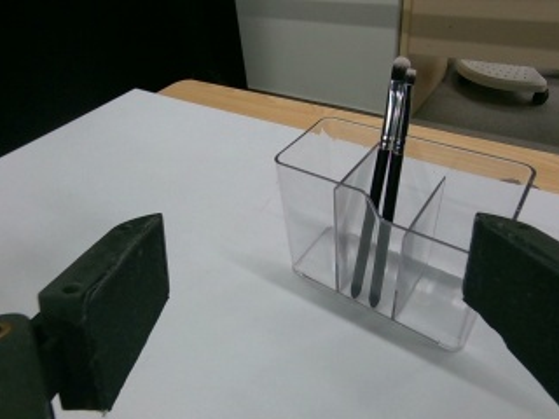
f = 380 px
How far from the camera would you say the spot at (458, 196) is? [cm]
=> That's 22.5 cm.
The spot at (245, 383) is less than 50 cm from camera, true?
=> yes
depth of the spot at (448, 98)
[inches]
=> The camera is 67.5 in from the spot at (448, 98).
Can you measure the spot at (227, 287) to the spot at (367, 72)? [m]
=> My estimate is 1.365 m.
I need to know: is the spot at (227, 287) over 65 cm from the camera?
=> no
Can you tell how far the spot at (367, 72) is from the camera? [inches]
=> 57.4 in or so.
